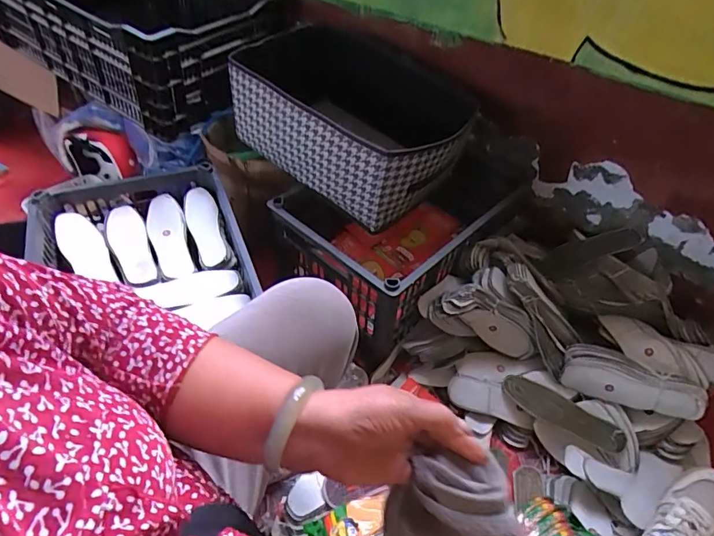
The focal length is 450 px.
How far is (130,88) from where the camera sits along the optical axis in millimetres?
1044

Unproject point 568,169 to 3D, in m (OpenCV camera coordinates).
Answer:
(0.468, -0.217, 1.000)

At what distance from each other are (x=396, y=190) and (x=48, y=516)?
0.714 m

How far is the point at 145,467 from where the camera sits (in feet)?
0.836

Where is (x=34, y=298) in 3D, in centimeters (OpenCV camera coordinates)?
(-20.4, 1.9, 29.0)

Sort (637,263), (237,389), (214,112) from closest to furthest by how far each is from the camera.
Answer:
(237,389) < (637,263) < (214,112)

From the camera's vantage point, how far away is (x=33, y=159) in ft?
4.826

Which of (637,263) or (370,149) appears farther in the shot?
(637,263)

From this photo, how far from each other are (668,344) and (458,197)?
1.818 feet

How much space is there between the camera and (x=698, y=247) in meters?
0.944

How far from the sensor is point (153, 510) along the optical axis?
23.9 centimetres

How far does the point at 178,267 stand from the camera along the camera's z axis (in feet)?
2.906

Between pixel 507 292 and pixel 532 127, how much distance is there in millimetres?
374

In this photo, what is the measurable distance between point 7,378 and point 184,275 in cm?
65.4

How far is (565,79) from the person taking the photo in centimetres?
88.6

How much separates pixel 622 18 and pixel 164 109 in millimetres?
947

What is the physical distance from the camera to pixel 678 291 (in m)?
1.019

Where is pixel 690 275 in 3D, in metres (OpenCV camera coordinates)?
(0.737, 0.017, 0.990)

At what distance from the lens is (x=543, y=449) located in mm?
847

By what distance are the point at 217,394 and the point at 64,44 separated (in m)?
1.158

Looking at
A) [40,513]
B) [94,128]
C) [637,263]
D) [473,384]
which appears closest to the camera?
[40,513]

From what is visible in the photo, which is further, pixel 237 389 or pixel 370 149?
pixel 370 149

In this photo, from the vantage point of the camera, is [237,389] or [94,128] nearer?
[237,389]
